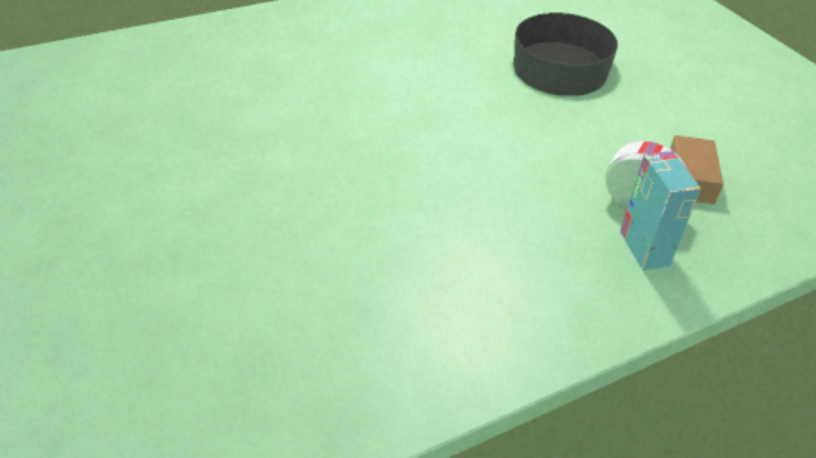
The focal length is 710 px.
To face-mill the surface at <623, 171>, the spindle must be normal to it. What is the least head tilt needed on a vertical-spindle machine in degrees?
90 degrees
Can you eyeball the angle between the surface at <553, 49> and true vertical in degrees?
89 degrees
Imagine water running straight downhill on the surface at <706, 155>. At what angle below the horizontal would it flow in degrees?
0 degrees
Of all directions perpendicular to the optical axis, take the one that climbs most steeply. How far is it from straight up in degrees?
46 degrees
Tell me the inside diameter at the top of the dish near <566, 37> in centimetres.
14.0 cm
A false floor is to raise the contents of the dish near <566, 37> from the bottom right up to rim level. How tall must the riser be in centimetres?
4.7 cm
